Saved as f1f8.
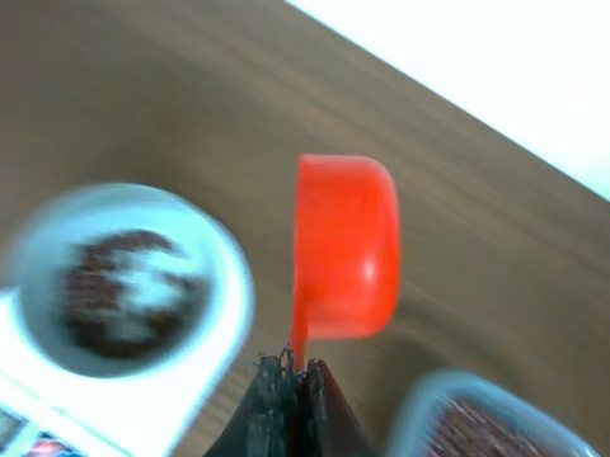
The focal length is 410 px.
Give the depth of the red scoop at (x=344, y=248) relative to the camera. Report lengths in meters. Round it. 0.10 m.
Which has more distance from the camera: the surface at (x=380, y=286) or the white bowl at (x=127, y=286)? The white bowl at (x=127, y=286).
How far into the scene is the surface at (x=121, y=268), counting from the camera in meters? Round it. 0.28 m.
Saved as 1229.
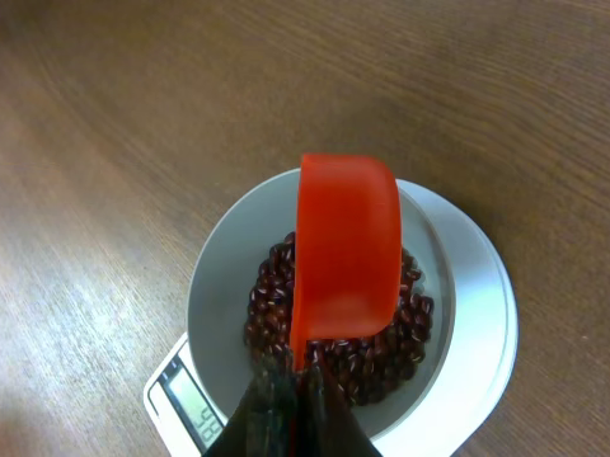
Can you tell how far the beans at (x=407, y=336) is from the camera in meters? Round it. 0.19 m.
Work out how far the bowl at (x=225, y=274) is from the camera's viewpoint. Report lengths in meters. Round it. 0.21 m.
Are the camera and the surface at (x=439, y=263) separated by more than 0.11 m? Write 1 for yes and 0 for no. 1
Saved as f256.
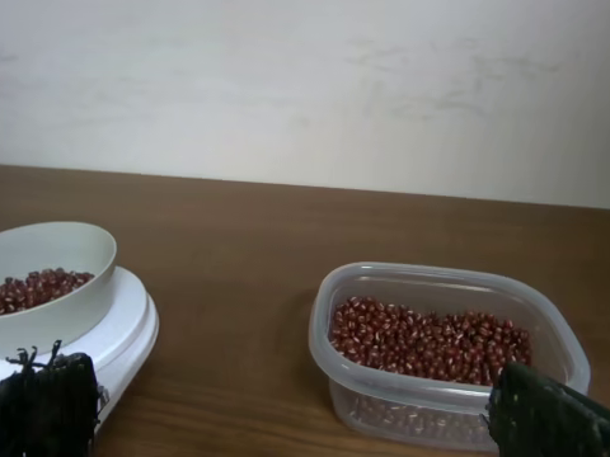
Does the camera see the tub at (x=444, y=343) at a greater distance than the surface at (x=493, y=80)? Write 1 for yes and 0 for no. 0
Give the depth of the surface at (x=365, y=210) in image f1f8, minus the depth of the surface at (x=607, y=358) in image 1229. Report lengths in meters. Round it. -0.09 m.
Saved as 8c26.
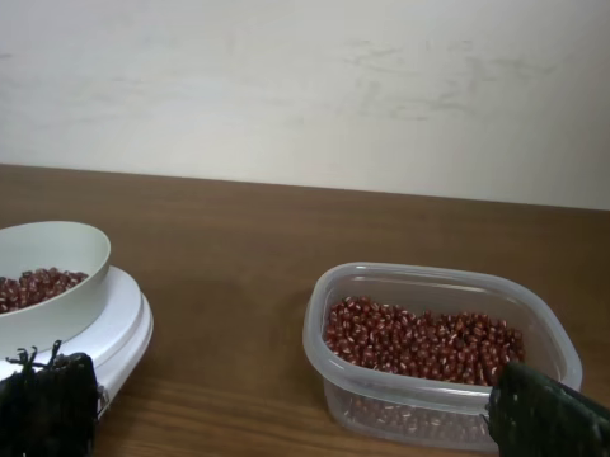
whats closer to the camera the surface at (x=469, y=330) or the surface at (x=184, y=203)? The surface at (x=469, y=330).
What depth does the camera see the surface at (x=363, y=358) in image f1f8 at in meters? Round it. 0.35 m.
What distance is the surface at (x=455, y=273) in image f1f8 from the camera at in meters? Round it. 0.40 m.
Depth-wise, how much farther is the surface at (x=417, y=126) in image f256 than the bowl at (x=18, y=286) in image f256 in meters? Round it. 0.26 m.
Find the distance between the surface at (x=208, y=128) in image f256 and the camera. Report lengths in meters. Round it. 0.61 m.
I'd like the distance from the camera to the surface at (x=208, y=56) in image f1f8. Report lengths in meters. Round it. 0.43 m.
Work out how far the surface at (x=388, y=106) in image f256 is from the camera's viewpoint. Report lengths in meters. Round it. 0.57 m.
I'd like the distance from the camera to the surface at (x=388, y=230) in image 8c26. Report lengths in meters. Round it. 0.52 m.
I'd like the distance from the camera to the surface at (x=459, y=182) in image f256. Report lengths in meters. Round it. 0.60 m.
